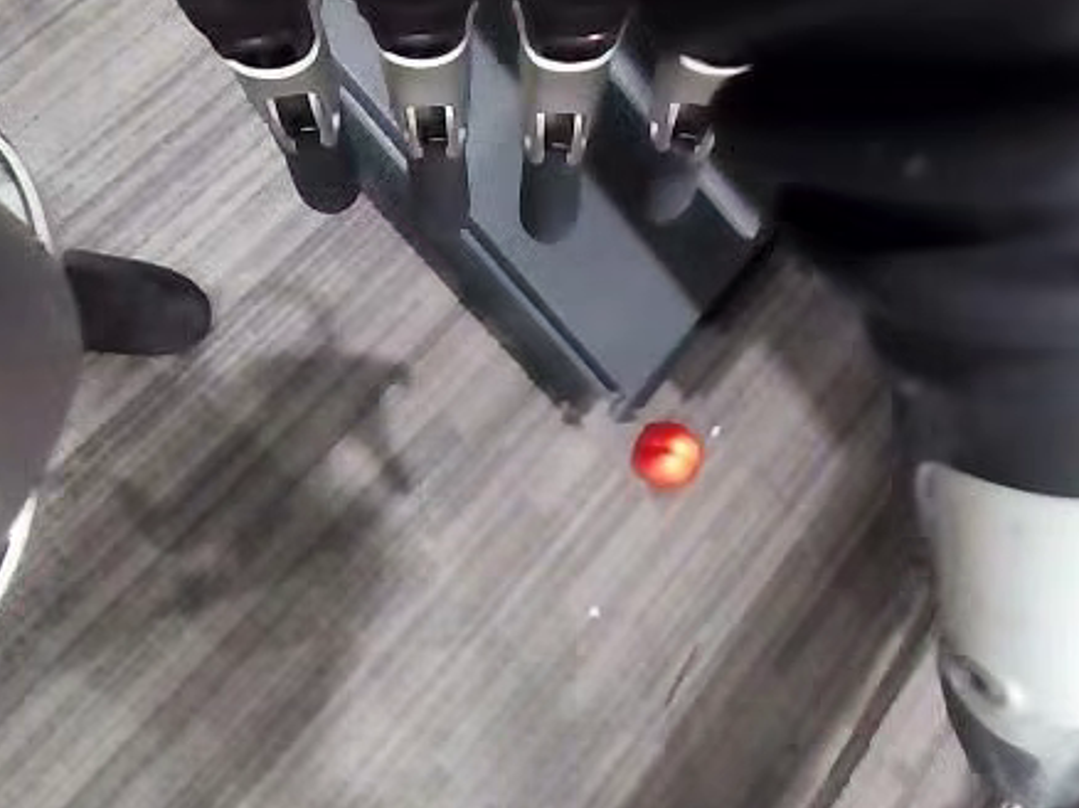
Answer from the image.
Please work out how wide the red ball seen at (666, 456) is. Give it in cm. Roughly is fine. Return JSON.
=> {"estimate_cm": 6}
